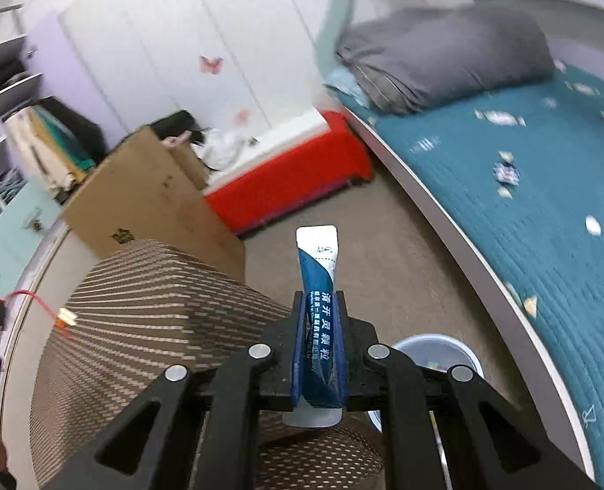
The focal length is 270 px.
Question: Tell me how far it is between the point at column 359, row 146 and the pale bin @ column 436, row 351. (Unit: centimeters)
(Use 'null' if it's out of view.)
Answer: 95.5cm

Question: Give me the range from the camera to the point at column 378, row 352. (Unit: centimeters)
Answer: 7.2cm

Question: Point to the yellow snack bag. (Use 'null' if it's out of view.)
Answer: null

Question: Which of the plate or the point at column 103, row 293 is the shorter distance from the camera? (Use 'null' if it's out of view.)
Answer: null

